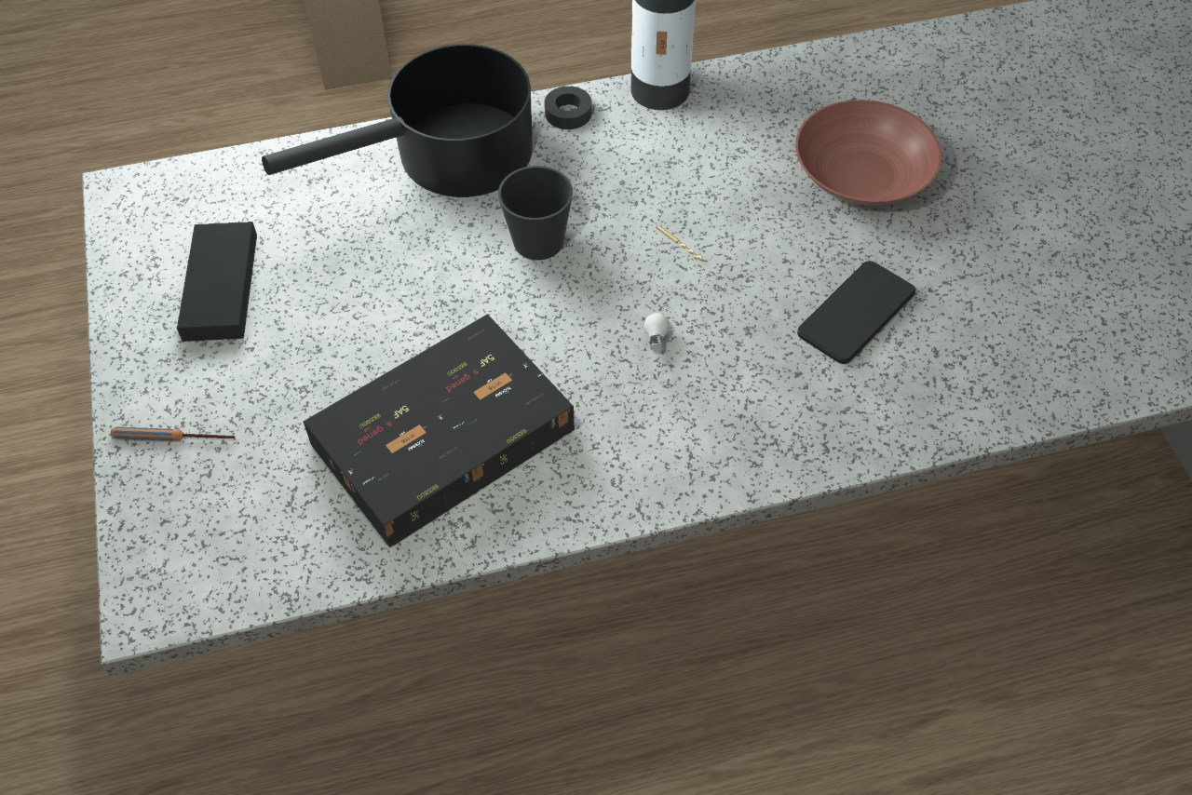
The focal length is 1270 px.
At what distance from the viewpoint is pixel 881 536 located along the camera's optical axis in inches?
77.30

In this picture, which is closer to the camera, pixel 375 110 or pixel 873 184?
pixel 873 184

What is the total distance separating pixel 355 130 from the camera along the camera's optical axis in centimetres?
145.5

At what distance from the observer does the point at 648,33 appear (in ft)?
5.022

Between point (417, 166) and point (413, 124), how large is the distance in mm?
109

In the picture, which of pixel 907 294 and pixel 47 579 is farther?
pixel 47 579

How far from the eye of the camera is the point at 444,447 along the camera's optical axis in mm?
1275

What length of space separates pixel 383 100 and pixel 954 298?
4.816 feet

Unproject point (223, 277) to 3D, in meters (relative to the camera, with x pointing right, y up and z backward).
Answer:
(-0.422, 0.135, -1.434)

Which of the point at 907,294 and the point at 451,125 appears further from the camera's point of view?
the point at 451,125

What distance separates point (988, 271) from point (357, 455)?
747 millimetres

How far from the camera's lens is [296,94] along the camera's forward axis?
255.8cm

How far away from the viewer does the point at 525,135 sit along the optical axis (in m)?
1.524

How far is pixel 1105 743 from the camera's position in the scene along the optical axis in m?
1.772

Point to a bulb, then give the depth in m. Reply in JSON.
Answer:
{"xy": [656, 330], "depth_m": 1.388}

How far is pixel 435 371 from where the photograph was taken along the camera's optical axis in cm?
132.9

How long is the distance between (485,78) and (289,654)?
878 mm

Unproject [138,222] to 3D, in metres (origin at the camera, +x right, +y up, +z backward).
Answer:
(-0.548, 0.210, -1.518)
